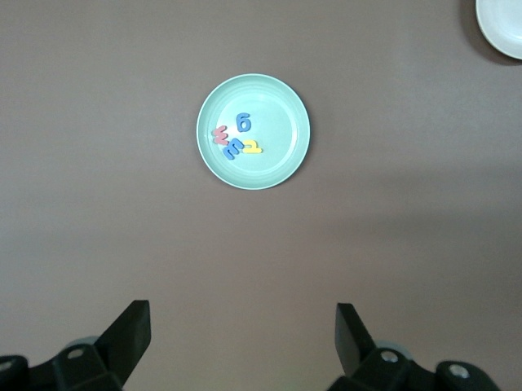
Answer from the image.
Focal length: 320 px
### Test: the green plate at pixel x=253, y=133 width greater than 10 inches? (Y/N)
N

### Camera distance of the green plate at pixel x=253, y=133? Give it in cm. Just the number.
57.2

